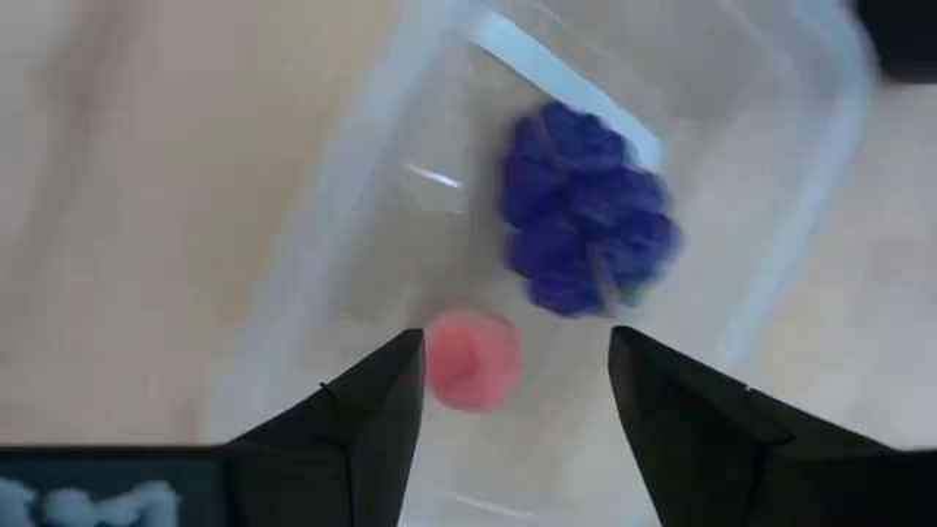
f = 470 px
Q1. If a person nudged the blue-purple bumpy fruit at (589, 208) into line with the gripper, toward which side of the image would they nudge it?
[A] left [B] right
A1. [A]

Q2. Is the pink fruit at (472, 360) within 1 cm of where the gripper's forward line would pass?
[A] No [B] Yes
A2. [A]

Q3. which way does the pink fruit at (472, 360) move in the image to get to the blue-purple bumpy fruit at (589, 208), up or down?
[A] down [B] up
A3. [B]

